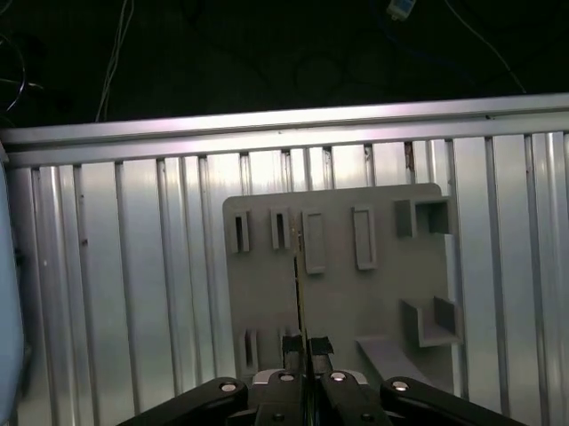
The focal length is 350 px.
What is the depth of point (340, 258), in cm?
32.9
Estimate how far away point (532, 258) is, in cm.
34.3
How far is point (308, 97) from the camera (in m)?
1.135
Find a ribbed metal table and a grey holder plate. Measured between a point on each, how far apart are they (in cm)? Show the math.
Ribbed metal table: pixel (134, 293), depth ≈ 33.5 cm
Grey holder plate: pixel (383, 293), depth ≈ 33.1 cm
Gap in the image plane ≈ 23.7 cm
Depth gap = 33.5 - 33.1 = 0.4 cm
Distance = √(gap in the image plane² + depth gap²) = √(23.7² + 0.4²) = 23.7 cm
